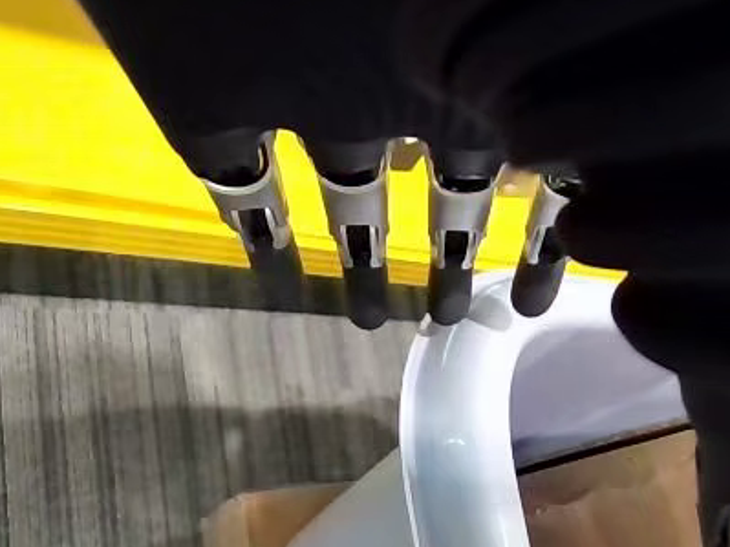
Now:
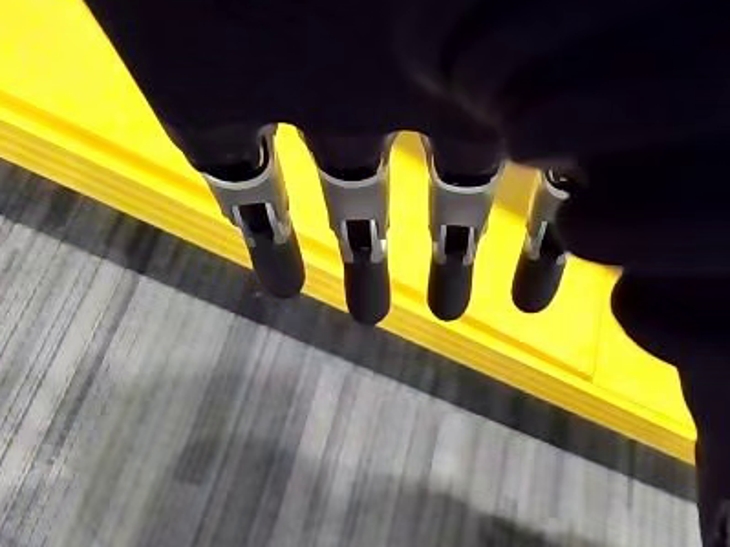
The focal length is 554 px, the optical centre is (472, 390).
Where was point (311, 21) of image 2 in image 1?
on the gripper
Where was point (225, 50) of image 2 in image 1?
on the gripper
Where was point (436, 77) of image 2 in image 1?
on the gripper
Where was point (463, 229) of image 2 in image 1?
on the gripper
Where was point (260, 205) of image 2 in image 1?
on the gripper
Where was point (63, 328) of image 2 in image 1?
out of view
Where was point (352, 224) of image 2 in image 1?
on the gripper
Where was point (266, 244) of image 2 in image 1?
on the gripper
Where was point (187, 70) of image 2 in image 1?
on the gripper
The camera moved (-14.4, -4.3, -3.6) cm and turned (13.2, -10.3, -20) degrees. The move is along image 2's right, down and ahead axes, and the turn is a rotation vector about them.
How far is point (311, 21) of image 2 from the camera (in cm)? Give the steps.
In image 1: it moves with the camera, so can't triangulate
Estimated depth ~ 6.5 cm
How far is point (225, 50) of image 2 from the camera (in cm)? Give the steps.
In image 1: it moves with the camera, so can't triangulate
Estimated depth ~ 7.1 cm
